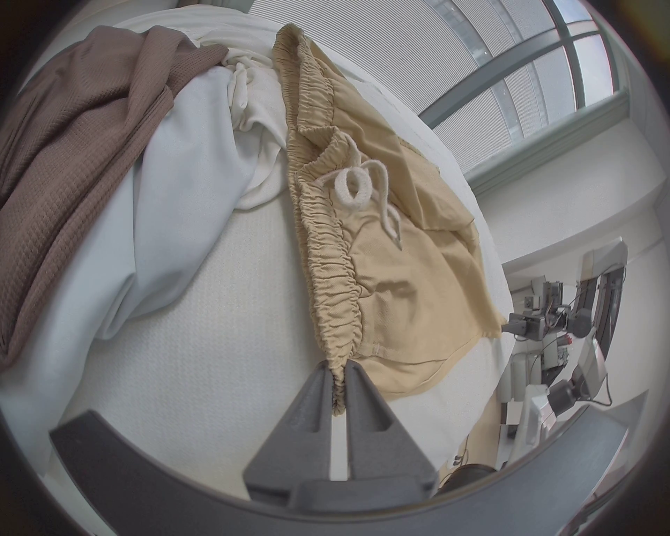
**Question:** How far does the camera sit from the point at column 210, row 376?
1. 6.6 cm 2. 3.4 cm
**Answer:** 1

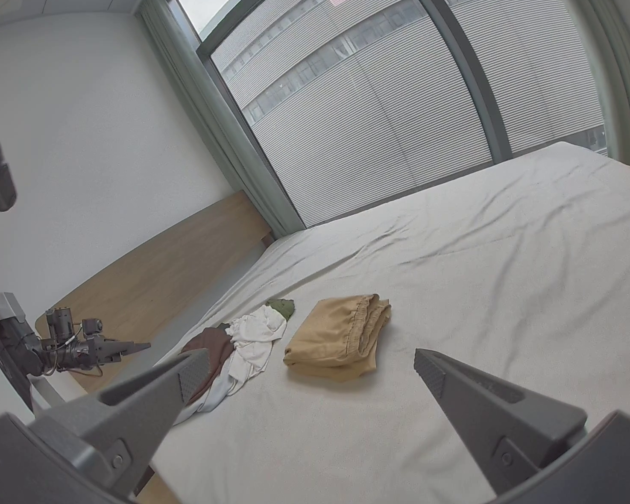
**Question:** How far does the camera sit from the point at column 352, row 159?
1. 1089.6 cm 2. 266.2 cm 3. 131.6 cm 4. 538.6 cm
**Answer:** 3

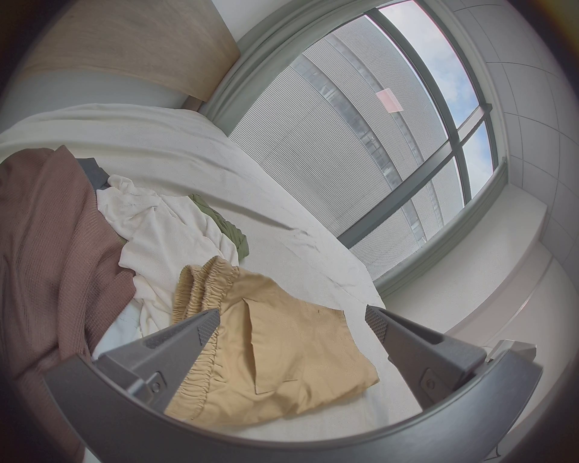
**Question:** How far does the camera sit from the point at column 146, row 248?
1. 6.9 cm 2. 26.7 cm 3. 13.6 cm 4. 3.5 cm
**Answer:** 3

